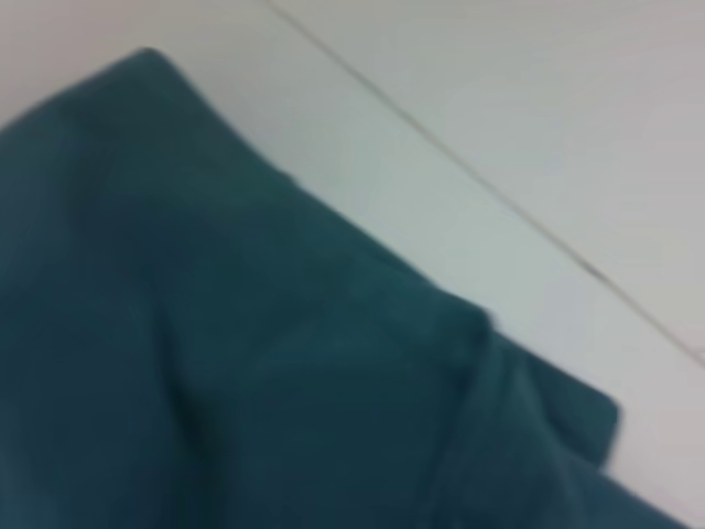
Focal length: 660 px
> If I'm looking through this camera, how far away is the point at [661, 71], in inches? Return JSON.
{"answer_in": 16.8}
> What's the distance from my viewpoint to the point at [90, 127], in inches? Return JSON.
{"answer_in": 9.4}
> Taking depth into account, what's the distance between the point at [490, 98] and the point at [407, 73], in inches? Return JSON.
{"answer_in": 1.9}
